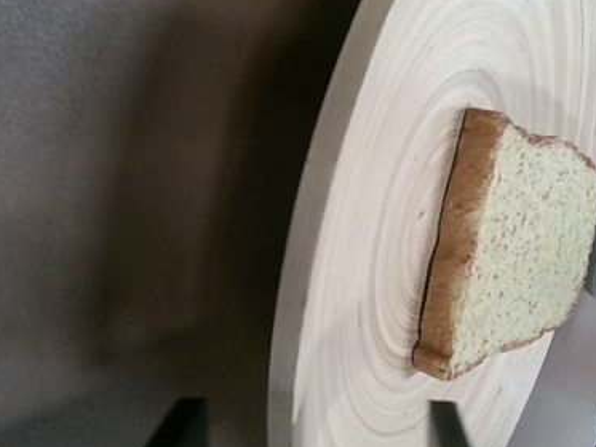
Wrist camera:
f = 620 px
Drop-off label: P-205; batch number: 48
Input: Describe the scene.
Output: A piece of bread with a brown crust rests on a pale, round wooden board with curved grain lines. To the left is a dark grey-brown surface with shadows across it. Two blurry dark gripper tips show at the bottom edge.
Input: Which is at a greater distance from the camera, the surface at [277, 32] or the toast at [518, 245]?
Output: the toast at [518, 245]
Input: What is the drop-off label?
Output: The drop-off label is P-205.
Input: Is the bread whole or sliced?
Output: It is a cut slice with its pale, speckled inside showing.
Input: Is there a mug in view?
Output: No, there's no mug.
